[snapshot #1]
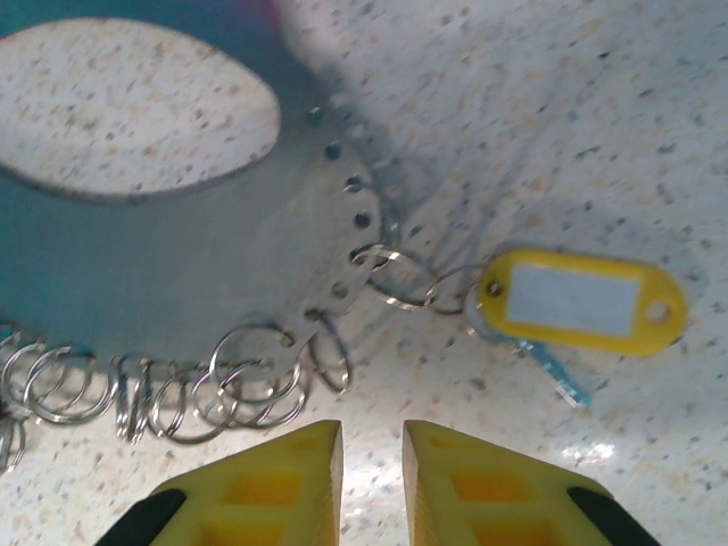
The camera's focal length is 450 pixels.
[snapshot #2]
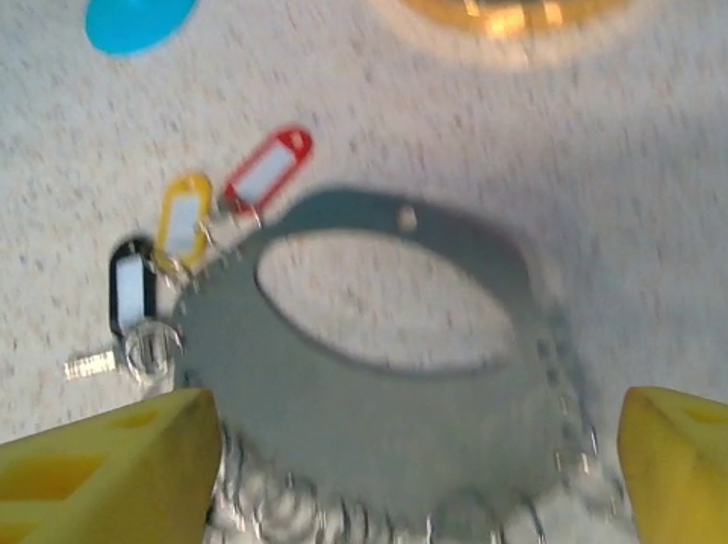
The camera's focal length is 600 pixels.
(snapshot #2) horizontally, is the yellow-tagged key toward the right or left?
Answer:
left
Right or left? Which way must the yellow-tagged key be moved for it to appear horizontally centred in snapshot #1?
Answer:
left
